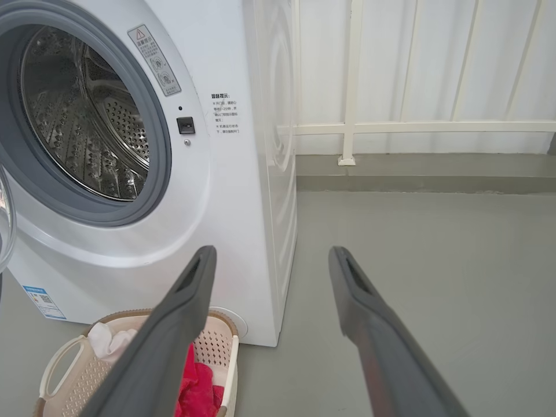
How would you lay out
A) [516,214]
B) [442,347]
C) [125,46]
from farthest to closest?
[516,214]
[442,347]
[125,46]

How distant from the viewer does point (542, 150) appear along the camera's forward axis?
1.137m

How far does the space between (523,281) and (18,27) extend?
3.423ft

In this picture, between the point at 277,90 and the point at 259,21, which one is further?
the point at 277,90

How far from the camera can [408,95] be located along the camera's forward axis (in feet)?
3.448

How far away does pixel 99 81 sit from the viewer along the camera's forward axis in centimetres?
59.1

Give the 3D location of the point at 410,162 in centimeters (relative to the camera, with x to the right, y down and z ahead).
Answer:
(51.8, -18.1, 114.2)

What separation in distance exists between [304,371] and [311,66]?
986 millimetres

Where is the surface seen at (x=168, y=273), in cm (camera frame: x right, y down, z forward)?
(-19.1, 11.3, 47.9)

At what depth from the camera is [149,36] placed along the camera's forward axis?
309 millimetres

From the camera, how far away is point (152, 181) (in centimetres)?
40.4

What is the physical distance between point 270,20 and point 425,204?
828 mm

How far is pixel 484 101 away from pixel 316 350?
3.522 feet

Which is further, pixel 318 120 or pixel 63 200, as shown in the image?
pixel 318 120

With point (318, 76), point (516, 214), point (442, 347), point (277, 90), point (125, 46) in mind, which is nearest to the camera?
point (125, 46)

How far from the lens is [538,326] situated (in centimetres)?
56.3

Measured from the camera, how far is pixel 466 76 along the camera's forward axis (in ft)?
3.209

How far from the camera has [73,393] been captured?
1.357ft

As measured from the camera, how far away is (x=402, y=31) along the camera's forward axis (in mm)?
976

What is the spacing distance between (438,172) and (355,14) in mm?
606

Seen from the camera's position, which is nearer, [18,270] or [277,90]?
[277,90]

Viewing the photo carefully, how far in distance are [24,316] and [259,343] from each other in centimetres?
63.2

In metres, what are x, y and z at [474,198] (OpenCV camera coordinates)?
(0.666, -0.032, 0.989)
